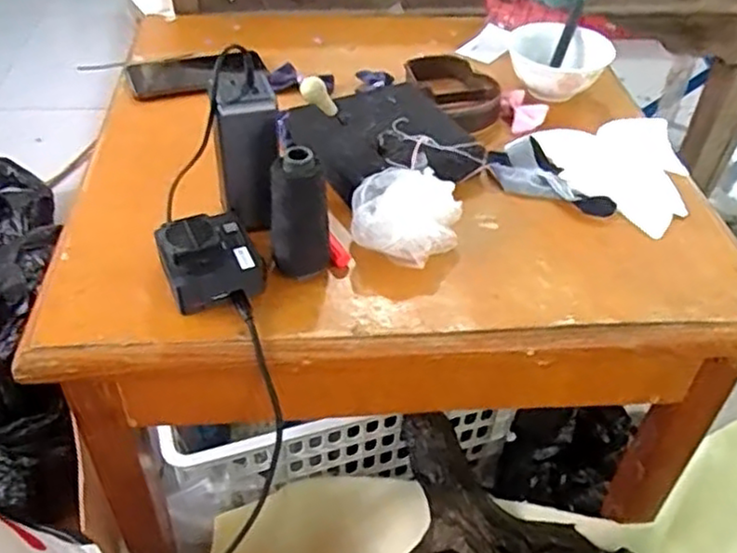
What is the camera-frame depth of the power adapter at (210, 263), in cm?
56.9
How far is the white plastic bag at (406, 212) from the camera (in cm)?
61.5
